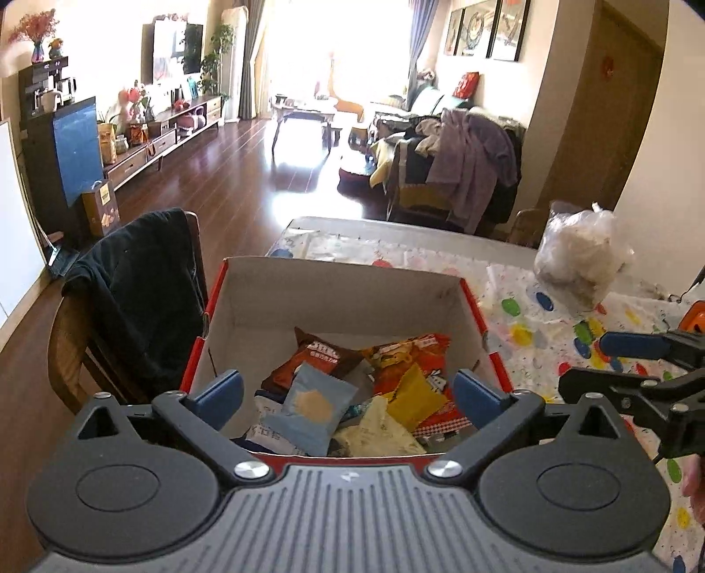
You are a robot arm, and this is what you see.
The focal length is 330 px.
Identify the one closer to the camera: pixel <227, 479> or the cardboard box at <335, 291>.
The nearer one is pixel <227, 479>.
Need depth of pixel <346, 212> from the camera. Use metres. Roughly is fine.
Depth: 2.36 m.
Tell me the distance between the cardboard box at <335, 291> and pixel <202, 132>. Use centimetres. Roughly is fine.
418 cm or so.
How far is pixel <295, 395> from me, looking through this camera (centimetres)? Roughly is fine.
It's roughly 28 cm from the lens.
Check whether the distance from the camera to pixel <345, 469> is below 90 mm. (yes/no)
Yes
